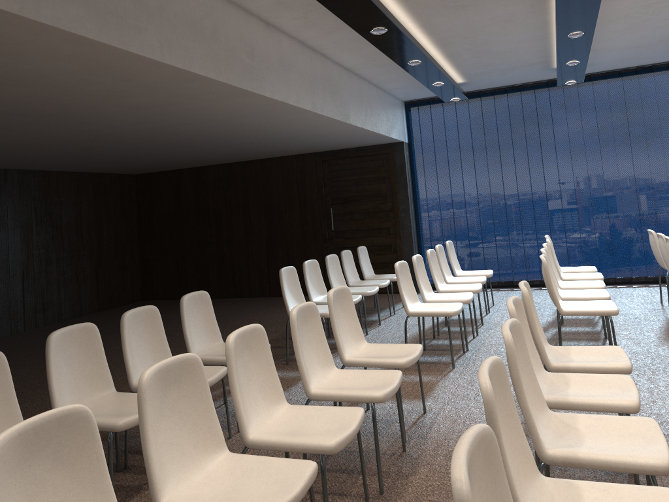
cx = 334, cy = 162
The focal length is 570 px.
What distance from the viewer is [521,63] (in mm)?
7554

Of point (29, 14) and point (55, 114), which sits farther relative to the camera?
point (55, 114)

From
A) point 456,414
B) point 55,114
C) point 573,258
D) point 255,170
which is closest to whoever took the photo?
point 456,414

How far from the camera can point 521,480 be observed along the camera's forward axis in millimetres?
1820

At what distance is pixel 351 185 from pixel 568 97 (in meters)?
3.69

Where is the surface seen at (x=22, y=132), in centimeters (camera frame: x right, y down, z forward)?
(-313, -30, 575)

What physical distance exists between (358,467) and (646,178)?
689 cm

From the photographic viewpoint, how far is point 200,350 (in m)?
4.20

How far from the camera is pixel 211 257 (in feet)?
34.8

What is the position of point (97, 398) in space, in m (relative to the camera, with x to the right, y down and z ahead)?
(-1.34, 1.33, 3.24)

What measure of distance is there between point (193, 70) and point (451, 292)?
3.72 m

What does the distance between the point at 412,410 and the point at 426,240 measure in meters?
5.53

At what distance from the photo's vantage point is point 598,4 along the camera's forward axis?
15.4ft

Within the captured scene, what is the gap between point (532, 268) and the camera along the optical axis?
345 inches

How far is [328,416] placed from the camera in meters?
2.70

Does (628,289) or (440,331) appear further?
(628,289)

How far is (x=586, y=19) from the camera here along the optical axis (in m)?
5.07

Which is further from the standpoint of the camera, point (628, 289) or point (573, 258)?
point (573, 258)

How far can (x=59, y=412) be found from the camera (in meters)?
1.72

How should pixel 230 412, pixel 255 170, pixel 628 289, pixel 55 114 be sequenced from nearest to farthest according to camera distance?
pixel 230 412, pixel 55 114, pixel 628 289, pixel 255 170

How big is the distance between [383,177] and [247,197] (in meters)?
2.55

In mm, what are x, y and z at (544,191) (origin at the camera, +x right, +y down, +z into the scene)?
(3220, 439, 8777)

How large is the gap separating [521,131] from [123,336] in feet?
23.1
